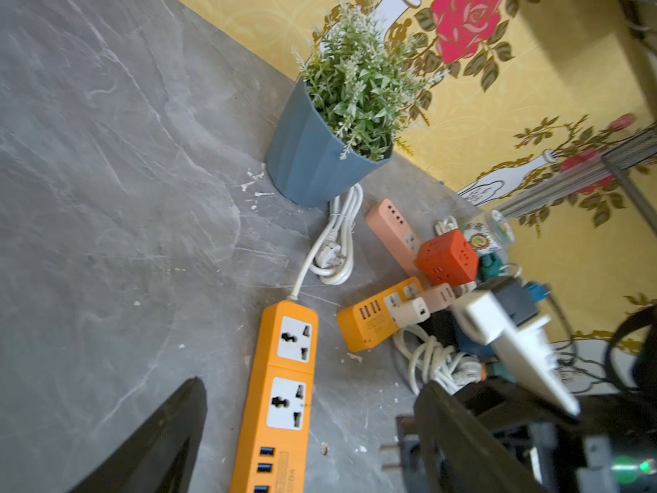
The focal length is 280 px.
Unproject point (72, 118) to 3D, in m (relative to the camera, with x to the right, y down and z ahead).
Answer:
(-0.239, -0.111, 0.235)

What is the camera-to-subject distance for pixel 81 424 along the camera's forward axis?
173 mm

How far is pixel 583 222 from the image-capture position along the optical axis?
0.759 meters

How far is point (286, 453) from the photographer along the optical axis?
0.719 feet

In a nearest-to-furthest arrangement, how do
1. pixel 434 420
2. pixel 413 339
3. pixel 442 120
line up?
pixel 434 420 → pixel 413 339 → pixel 442 120

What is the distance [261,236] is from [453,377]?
1.067ft

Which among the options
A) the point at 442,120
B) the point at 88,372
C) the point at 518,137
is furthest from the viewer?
the point at 518,137

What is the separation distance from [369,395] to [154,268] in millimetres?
268

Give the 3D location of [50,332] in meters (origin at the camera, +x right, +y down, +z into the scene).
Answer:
(-0.194, 0.056, 0.178)

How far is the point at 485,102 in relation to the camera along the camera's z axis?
0.596m

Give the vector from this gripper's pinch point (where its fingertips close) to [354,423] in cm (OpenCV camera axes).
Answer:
(3.4, 13.1, 20.9)

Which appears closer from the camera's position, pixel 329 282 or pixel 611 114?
pixel 329 282

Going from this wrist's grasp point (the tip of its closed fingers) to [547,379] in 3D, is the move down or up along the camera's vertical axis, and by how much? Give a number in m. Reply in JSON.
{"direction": "down", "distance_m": 0.027}

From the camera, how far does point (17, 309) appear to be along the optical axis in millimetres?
171

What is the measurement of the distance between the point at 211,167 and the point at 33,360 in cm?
22.0

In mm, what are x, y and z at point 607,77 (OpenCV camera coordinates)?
(536, -307, 569)

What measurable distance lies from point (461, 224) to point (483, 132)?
0.202m

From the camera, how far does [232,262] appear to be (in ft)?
0.933

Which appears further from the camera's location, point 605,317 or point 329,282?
point 605,317

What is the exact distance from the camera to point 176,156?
0.288 meters

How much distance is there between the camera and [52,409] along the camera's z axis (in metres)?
0.167

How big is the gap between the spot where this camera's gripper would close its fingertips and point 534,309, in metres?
0.160

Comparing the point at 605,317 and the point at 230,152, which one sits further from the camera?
the point at 605,317

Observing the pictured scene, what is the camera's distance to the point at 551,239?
0.803 metres

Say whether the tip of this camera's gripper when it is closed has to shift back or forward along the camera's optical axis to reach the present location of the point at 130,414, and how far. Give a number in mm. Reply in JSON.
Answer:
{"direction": "forward", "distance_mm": 95}

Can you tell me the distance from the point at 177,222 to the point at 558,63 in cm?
70.6

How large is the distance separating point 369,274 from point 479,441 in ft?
1.133
